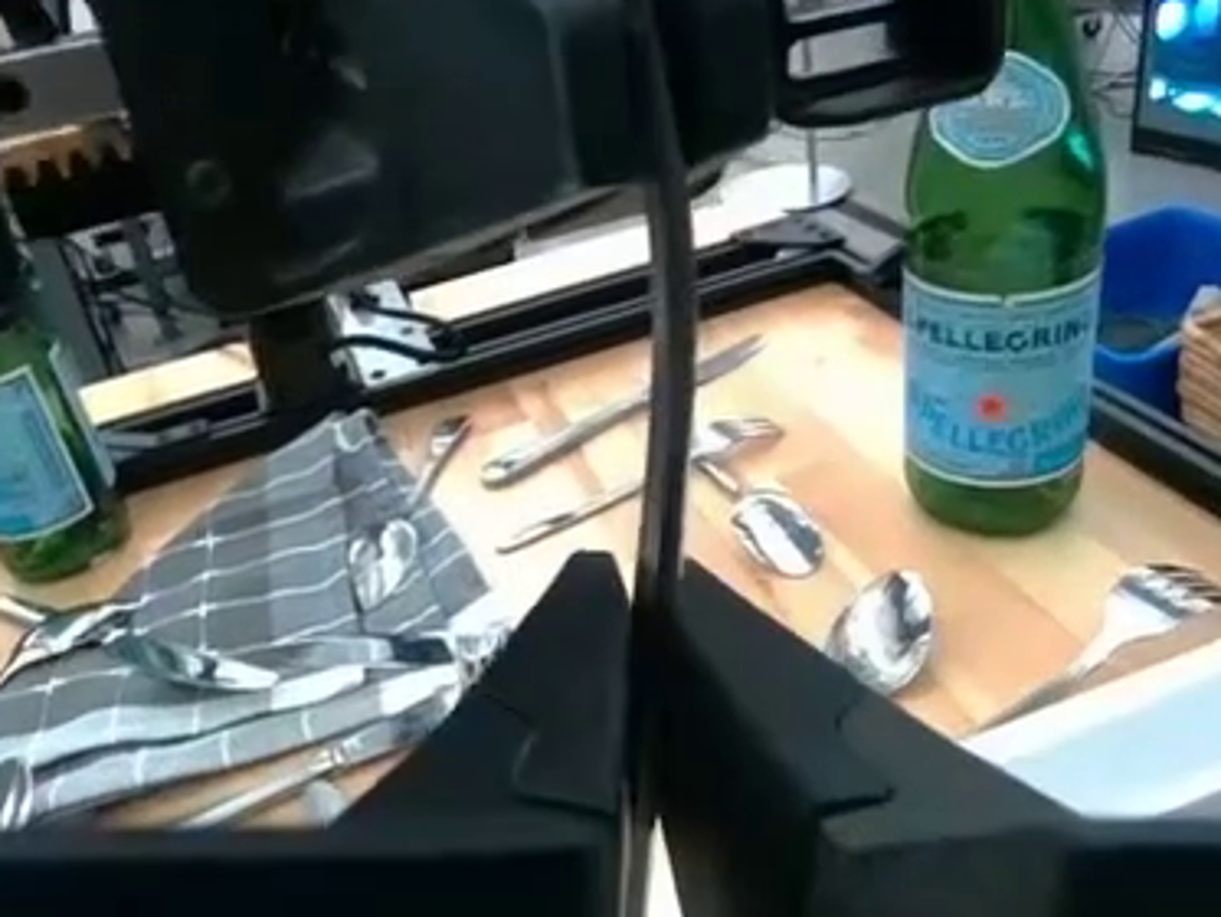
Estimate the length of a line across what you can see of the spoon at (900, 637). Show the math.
Physical span ≈ 4.0 cm
Endpoints: (853, 601), (928, 659)
Span in pixels = √((928 − 853)² + (659 − 601)²) = 95 px
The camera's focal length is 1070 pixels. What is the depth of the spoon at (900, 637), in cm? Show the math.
Depth = focal length × physical span / span in pixels = 1070 × 4.0 / 95 = 45.1 cm
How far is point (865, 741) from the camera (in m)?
0.067
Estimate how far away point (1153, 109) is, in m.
3.850
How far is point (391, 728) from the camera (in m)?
0.447
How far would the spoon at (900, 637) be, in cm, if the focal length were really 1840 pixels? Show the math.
Depth = focal length × physical span / span in pixels = 1840 × 4.0 / 95 = 77.5 cm
